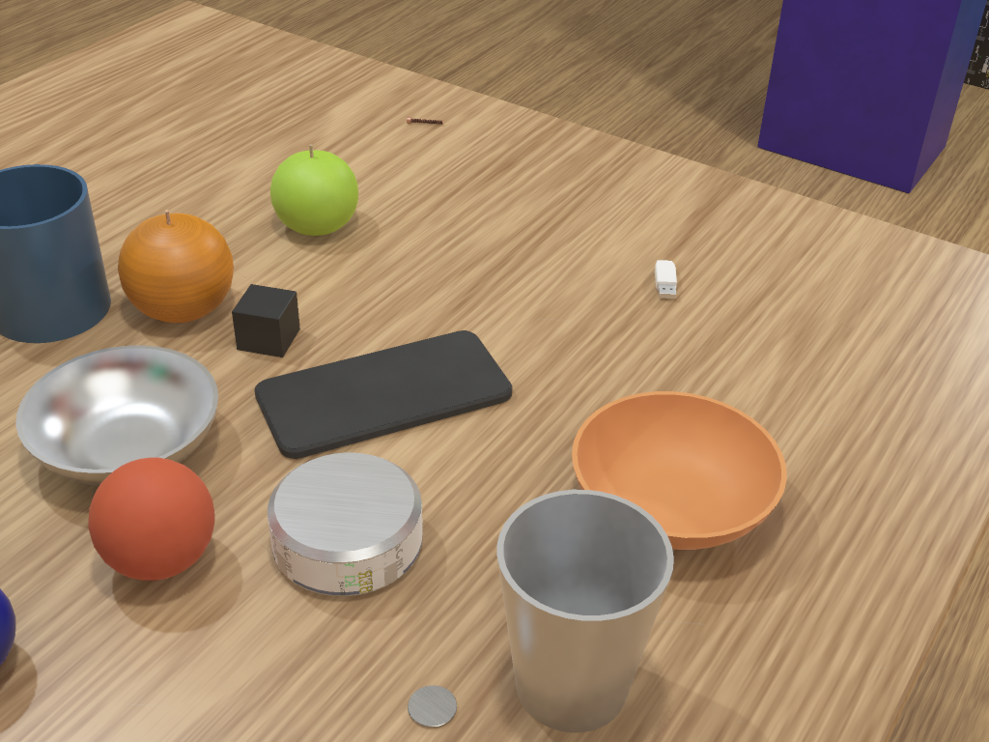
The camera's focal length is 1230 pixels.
If you stretched a string from the USB stick at (665, 279) straight to the spot at (75, 517), how long would it be? Roughly is fine. Write numbers in words. -> four hundred thirty-nine millimetres
I'm trying to figure out if the can at (345, 524) or the USB stick at (665, 279) is closer to the camera. Which? -> the can
camera to the spot at (303, 342) longer than camera to the coin at (432, 706)? -> yes
How far does the cup at (581, 577) lie from the point of view of this shot? Roughly is fine. Write numbers in words. -> six hundred twenty-five millimetres
Give me the range from the camera to the spot at (46, 428). Roughly is fine. Write numbers in words. -> seven hundred fifty millimetres
Compute the depth difference, the spot at (614, 101) minus the spot at (199, 407). Roughly is fine. Write numbers in words. -> two thousand forty-eight millimetres
